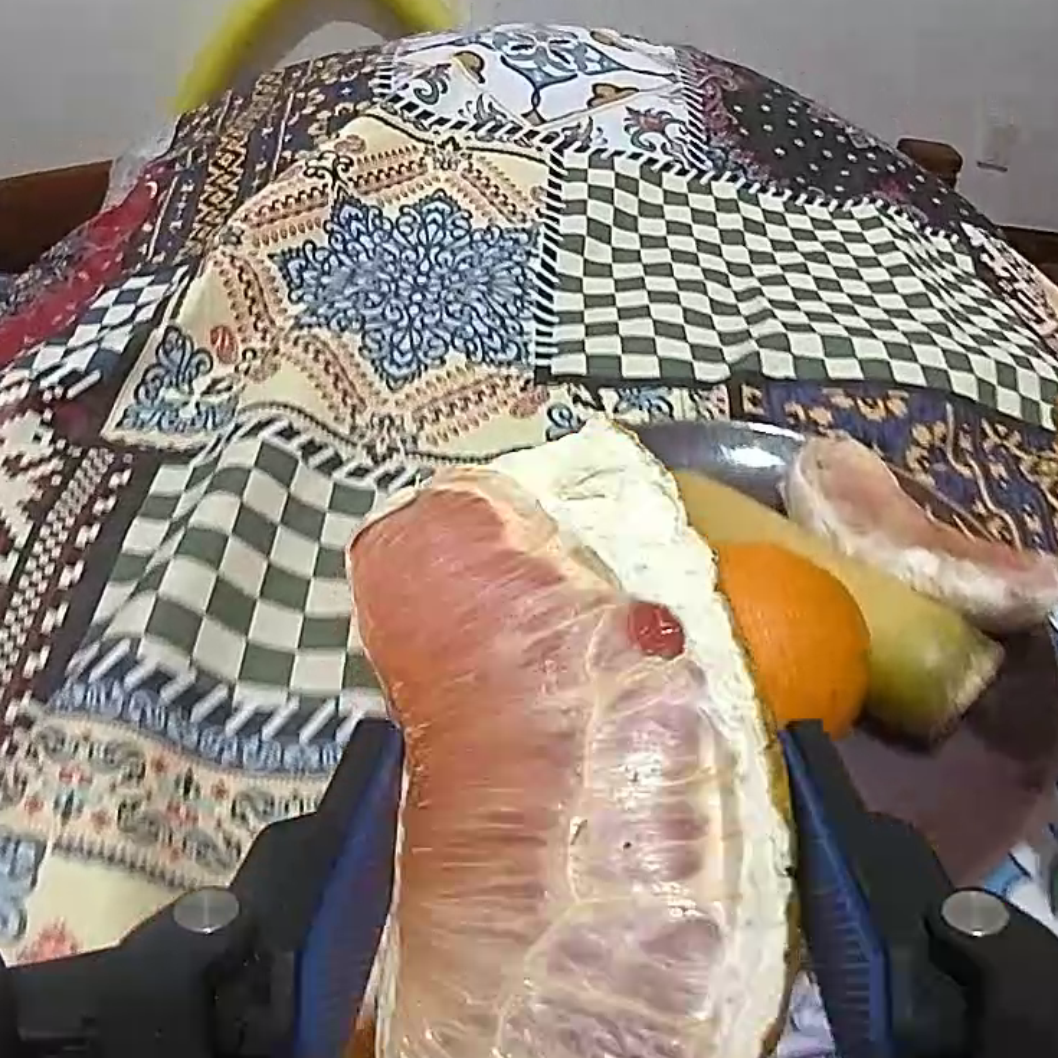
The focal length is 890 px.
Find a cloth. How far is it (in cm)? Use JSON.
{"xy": [20, 697], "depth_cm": 20.0}
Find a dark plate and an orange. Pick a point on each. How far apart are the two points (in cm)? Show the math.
Dark plate: at (972, 788), depth ≈ 21.2 cm
Orange: at (805, 632), depth ≈ 18.4 cm
Gap across the image ≈ 7.3 cm
Depth gap = 21.2 − 18.4 = 2.8 cm
Straight-line distance = √(gap across the image² + depth gap²) = √(7.3² + 2.8²) = 7.8 cm
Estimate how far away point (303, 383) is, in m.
0.31
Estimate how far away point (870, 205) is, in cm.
49.6
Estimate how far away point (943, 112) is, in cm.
146.5
